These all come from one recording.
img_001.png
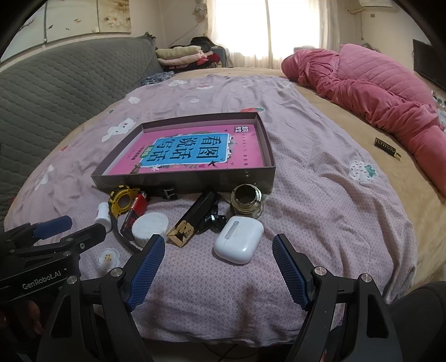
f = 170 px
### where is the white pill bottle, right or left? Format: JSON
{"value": "left"}

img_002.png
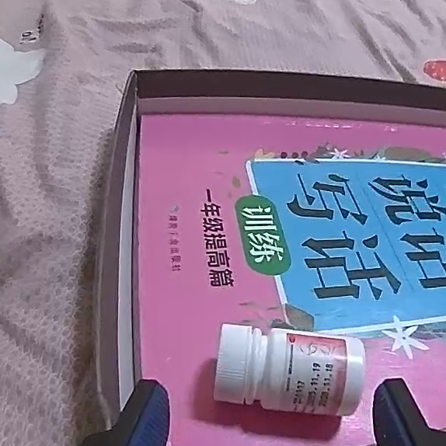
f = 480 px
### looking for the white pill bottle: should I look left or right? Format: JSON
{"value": "right"}

